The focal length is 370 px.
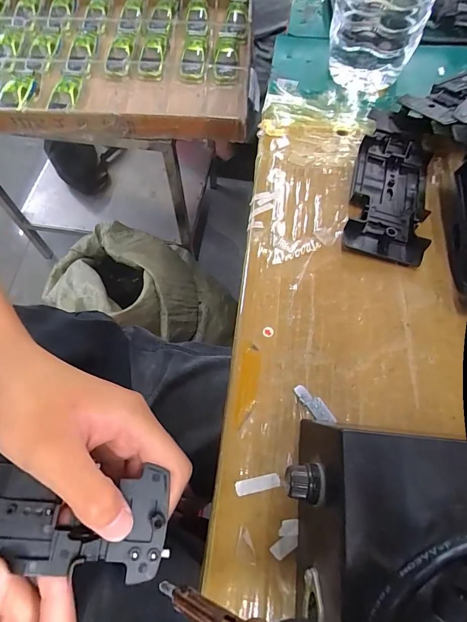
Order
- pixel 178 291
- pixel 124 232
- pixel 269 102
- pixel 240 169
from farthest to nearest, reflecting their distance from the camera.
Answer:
pixel 240 169 → pixel 124 232 → pixel 178 291 → pixel 269 102

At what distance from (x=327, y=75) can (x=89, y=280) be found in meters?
0.647

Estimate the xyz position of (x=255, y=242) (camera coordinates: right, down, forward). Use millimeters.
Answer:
(14, -43, 232)

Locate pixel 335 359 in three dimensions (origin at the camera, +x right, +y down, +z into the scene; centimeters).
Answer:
(5.4, 2.6, 19.6)

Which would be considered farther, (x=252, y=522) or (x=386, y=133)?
(x=386, y=133)

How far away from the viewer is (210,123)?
664 millimetres

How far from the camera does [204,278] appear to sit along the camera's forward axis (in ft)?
3.121

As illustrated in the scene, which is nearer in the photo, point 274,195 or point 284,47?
point 274,195

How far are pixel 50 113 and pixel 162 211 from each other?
0.503 meters

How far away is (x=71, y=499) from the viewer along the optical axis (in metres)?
0.151

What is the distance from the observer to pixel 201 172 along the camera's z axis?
4.047ft

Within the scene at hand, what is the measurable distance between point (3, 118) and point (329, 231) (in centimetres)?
70.9

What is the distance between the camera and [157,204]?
3.769 feet

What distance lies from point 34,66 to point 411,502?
94.2 centimetres

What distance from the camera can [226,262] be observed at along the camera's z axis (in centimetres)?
107.2

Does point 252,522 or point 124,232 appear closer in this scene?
point 252,522

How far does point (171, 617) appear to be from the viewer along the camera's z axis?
30.9cm

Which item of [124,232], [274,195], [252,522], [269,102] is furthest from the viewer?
[124,232]

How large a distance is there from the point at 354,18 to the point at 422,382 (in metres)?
0.264

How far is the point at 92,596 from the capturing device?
1.054 ft

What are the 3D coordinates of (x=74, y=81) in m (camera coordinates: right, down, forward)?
(-0.313, -0.453, 0.724)

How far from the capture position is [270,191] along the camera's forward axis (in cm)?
24.7

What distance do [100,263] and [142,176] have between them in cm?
32.8
